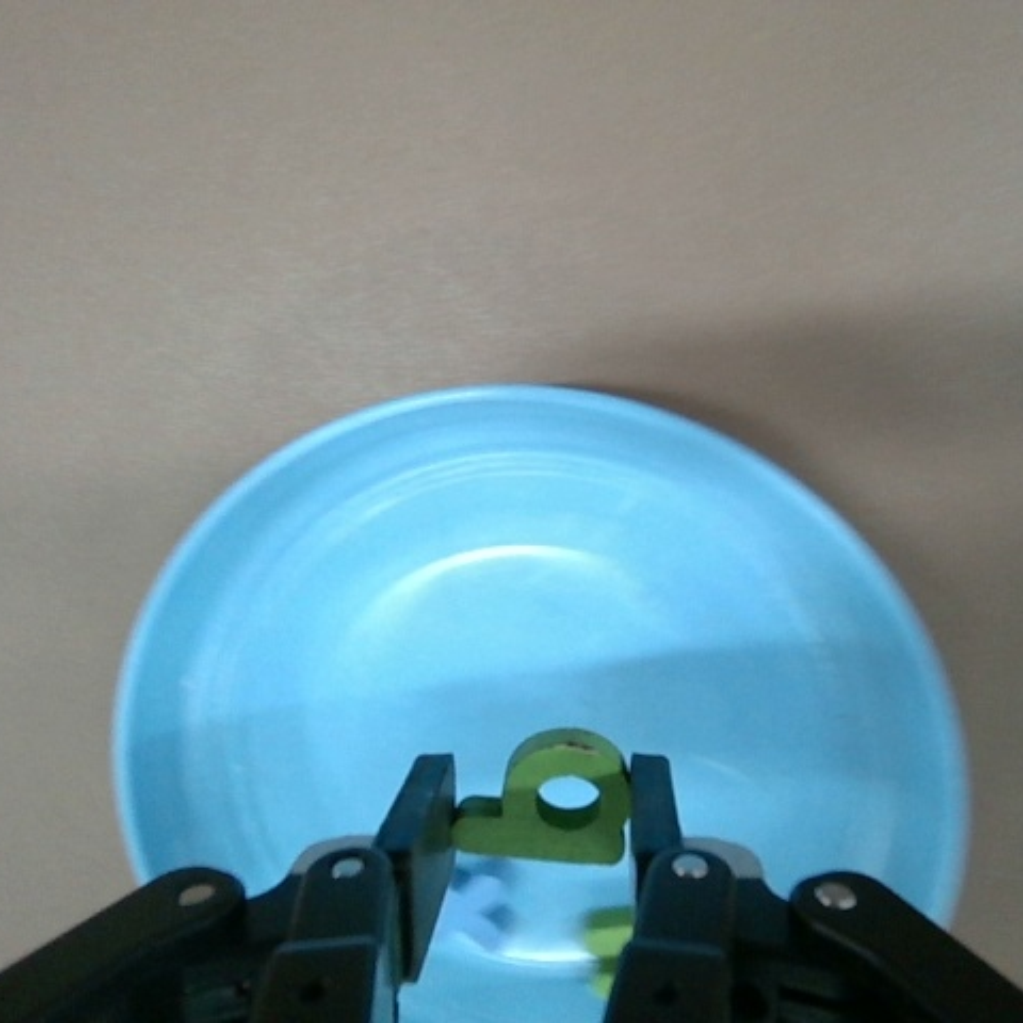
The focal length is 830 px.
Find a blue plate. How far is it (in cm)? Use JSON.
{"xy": [463, 574], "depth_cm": 20.5}
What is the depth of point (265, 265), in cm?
20.1
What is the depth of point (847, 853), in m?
0.20
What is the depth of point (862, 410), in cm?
19.3
